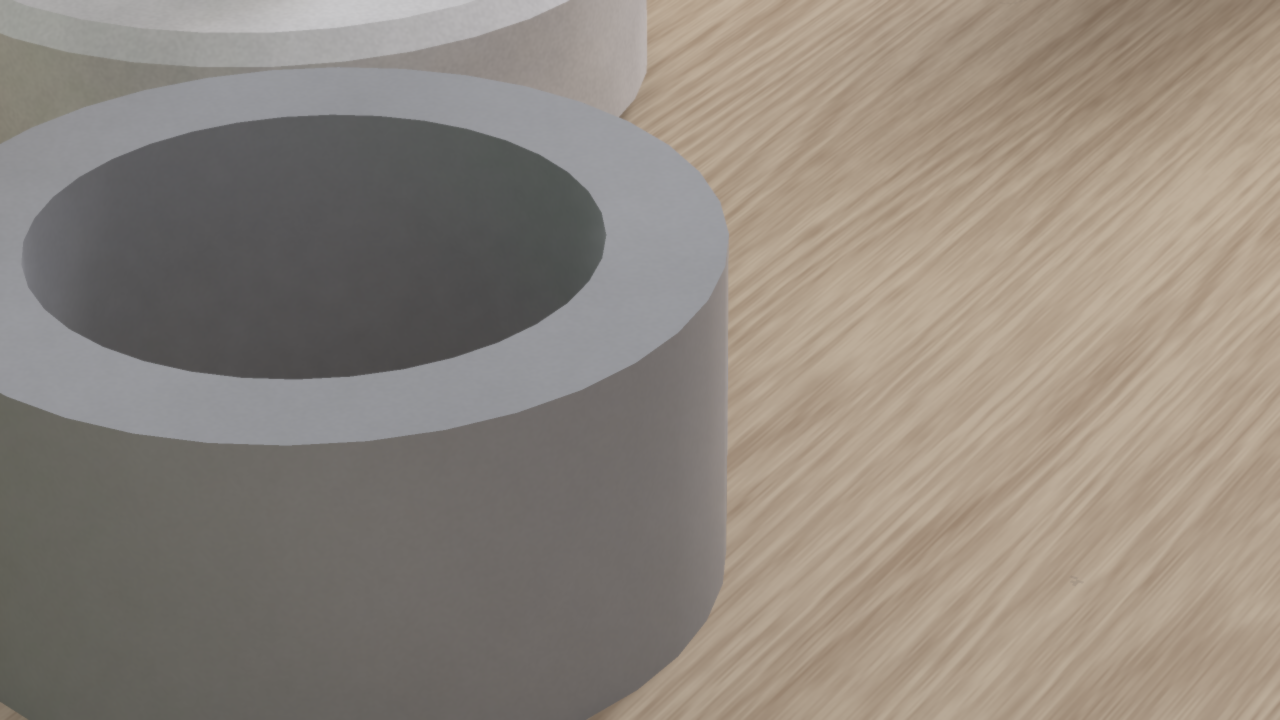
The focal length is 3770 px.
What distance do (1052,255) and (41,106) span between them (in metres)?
0.161

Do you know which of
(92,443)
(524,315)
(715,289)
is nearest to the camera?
(92,443)

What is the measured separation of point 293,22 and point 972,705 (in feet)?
0.563

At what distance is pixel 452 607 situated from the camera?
0.460 m

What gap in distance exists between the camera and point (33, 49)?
59.0 centimetres

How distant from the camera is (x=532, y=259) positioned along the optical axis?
52.3cm

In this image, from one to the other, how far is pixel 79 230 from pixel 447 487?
0.086m

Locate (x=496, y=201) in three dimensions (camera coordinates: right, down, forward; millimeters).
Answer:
(-20, -22, 524)

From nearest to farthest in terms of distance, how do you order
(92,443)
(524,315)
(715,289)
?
(92,443) → (715,289) → (524,315)

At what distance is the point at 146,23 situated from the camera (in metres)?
0.586

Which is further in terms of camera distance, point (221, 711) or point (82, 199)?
point (82, 199)

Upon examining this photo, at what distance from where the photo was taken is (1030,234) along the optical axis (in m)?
0.598

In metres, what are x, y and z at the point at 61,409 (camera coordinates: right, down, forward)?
(-0.069, 0.006, 0.452)

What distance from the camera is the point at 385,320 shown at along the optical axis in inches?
21.28

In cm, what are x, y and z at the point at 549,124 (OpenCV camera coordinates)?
(-1.3, -3.3, 52.2)

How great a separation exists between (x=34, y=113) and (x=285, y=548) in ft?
0.542

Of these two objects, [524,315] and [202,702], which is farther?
[524,315]

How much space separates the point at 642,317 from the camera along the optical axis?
18.60 inches

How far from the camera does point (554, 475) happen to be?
0.459m

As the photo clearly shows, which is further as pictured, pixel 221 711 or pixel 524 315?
pixel 524 315

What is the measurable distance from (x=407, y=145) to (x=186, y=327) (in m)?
0.041

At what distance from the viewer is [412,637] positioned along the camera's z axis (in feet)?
1.510

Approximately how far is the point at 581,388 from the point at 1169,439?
0.390ft
